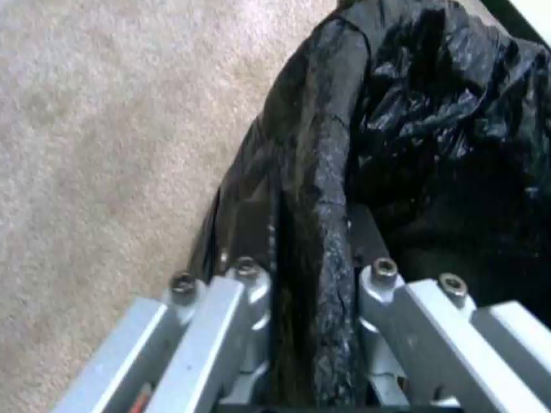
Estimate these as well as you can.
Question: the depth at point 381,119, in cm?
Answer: 16.4 cm

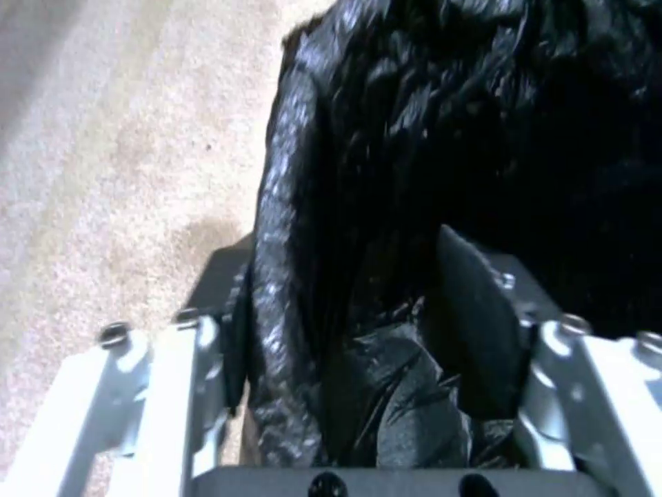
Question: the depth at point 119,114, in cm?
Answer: 44.5 cm

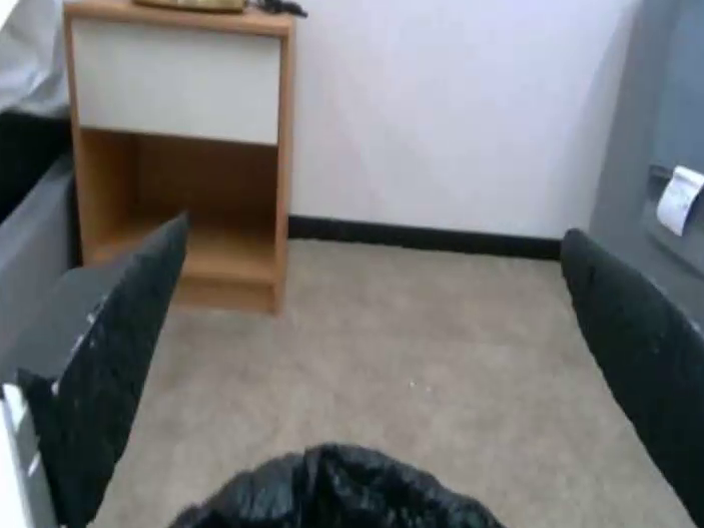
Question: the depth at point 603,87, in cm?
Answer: 123.6 cm

